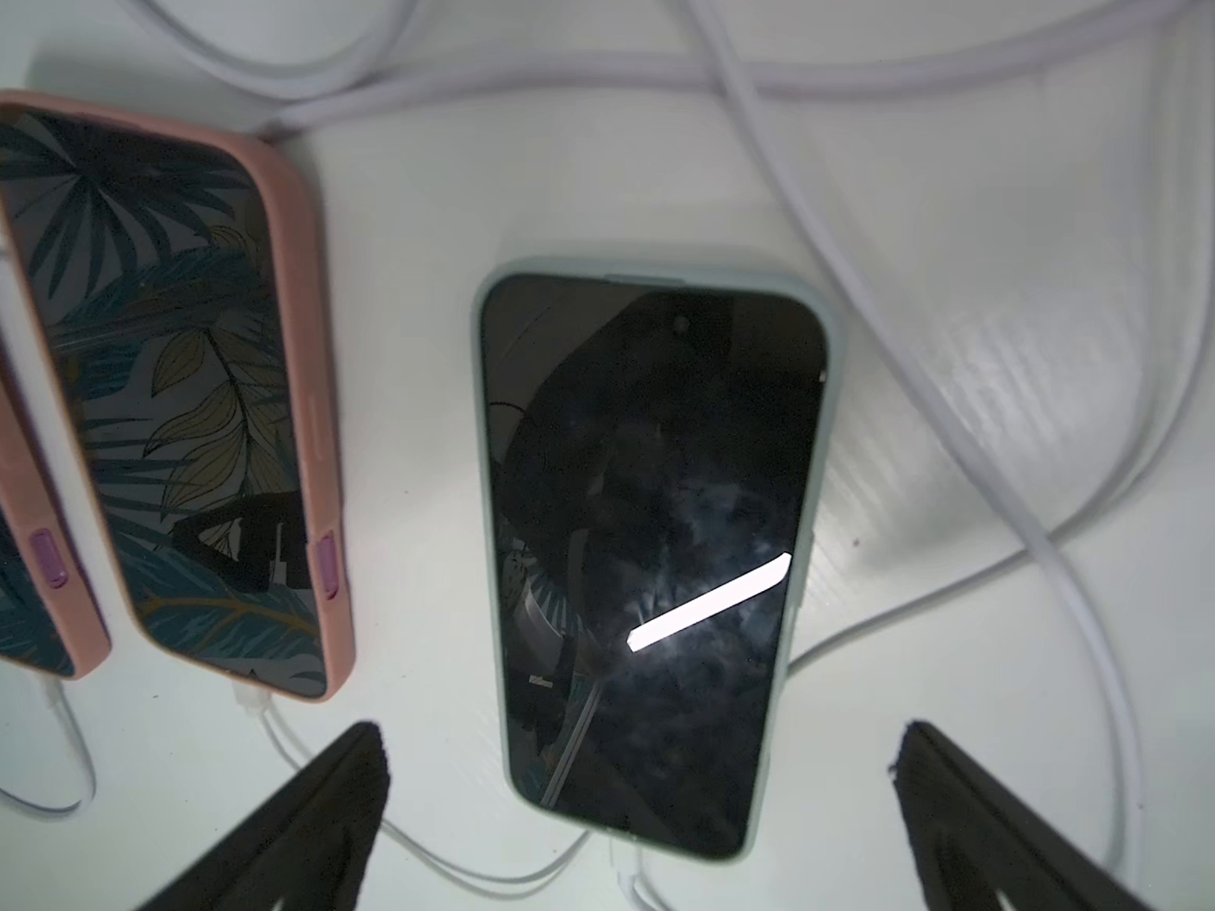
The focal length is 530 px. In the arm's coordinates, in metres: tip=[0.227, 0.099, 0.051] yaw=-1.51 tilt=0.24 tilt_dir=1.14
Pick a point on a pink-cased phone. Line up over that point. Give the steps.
Pink-cased phone: at (48, 620)
Going straight down, the gripper lands at: (675, 620)
Offset right in the picture ≈ -0.217 m
Offset up in the picture ≈ -0.035 m
Picture right, in the arm's axes = (cos(yaw), sin(yaw)) = (cos(-1.51), sin(-1.51)) = (0.061, -0.998)
Picture up, in the arm's axes = (-sin(yaw), cos(yaw)) = (0.998, 0.061)
Move = offset right * picture right + offset up * picture up = -0.217 * (0.061, -0.998) + (-0.035) * (0.998, 0.061) = (-0.048, 0.214) m
Target = tip + move = (0.227, 0.099) + (-0.048, 0.214) = (0.179, 0.313) m
Length of the move = sqrt((-0.048)^2 + 0.214^2) = 0.219 m
Lined up before moving (within 0.02 m)? 0.219 >= 0.02, so no
